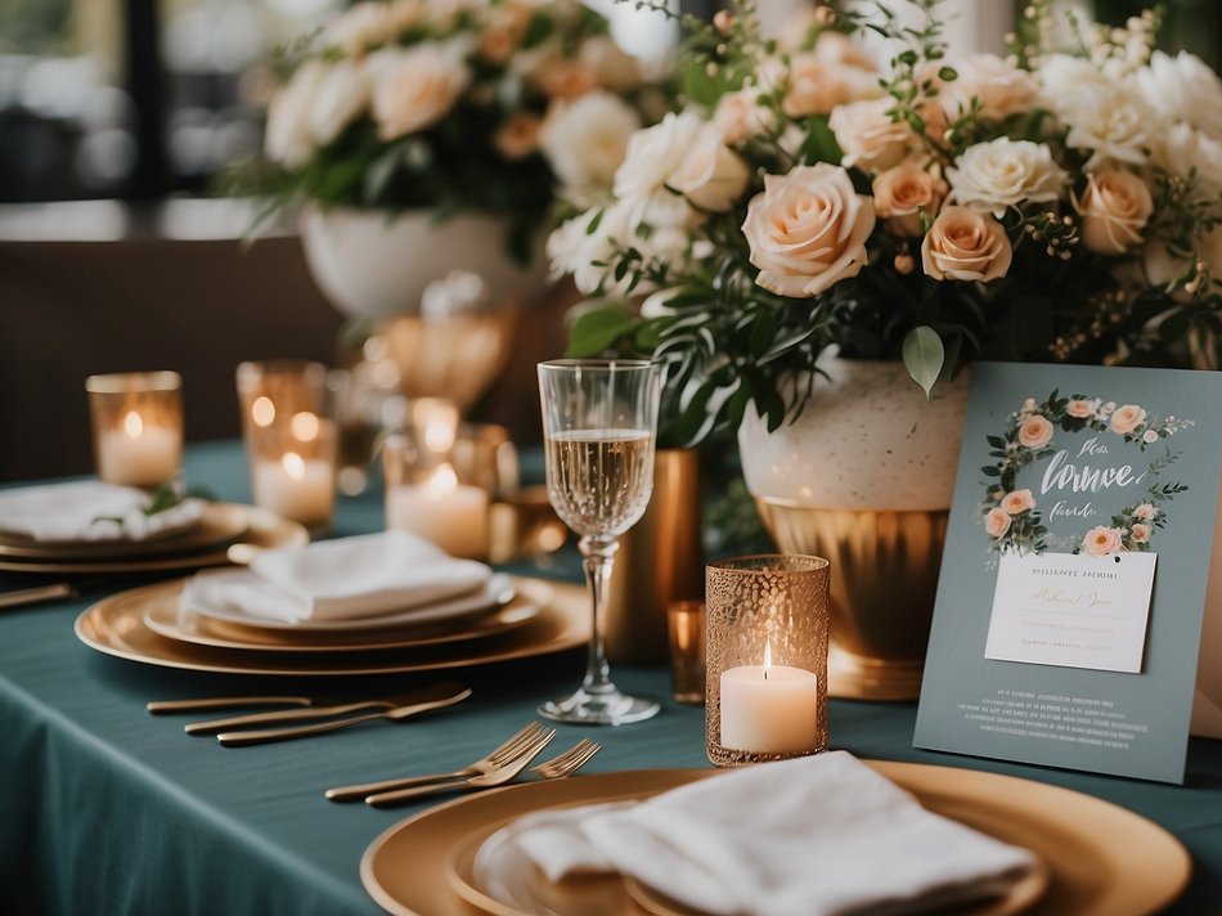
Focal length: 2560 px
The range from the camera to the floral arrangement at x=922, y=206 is one hundred forty-three centimetres.
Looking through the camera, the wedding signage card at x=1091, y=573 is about one hundred thirty-seven centimetres away.
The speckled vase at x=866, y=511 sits one hundred forty-seven centimetres from the camera.
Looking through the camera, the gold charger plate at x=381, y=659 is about one hundred fifty-two centimetres away.
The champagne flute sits one hundred forty-four centimetres from the camera.
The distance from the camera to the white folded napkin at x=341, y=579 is one hundred sixty-one centimetres.
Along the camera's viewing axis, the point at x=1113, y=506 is one hundred thirty-eight centimetres out.
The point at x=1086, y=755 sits one hundred thirty-three centimetres from the camera.
